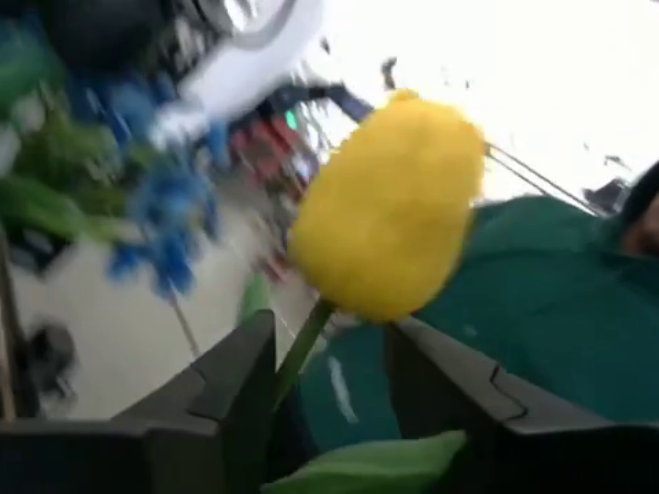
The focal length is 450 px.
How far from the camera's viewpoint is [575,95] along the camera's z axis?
3.196 m

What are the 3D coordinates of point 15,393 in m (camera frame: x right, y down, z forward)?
(-0.264, 0.123, 0.348)

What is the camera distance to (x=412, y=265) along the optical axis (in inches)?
3.53

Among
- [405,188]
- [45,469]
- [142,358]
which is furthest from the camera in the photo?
[142,358]

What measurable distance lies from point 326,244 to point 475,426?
0.135 ft

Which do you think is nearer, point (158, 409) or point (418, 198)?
point (158, 409)

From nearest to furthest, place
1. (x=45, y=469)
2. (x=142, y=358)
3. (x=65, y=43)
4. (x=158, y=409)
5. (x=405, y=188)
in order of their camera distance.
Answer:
1. (x=45, y=469)
2. (x=158, y=409)
3. (x=405, y=188)
4. (x=65, y=43)
5. (x=142, y=358)

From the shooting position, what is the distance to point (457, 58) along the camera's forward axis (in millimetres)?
3505

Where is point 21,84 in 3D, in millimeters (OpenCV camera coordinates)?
(-120, -63, 162)

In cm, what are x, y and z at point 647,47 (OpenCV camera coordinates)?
(201.3, -127.3, 300.6)

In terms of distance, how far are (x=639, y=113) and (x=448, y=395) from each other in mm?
3701

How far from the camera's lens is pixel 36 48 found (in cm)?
14.8

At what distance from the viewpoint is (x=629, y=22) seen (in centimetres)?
302.6

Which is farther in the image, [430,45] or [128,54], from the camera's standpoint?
[430,45]

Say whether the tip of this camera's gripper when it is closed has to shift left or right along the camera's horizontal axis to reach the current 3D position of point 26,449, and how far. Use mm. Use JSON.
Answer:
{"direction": "left", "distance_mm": 25}

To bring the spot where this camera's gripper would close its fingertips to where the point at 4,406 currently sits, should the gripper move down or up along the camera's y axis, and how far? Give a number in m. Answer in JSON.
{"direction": "down", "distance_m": 0.109}

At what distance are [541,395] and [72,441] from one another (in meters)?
0.062

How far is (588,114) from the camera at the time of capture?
3.178m

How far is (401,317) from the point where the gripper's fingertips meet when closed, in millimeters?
19

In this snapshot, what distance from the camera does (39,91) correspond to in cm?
16.8

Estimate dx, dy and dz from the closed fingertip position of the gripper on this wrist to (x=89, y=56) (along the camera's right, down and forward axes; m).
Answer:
(-0.081, -0.084, 0.033)

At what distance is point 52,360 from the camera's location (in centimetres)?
34.6

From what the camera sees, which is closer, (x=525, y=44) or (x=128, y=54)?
(x=128, y=54)

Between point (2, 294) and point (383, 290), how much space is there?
48.2 cm

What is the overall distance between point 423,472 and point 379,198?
0.155ft

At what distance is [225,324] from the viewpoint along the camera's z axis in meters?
3.346

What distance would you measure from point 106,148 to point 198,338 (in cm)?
279.4
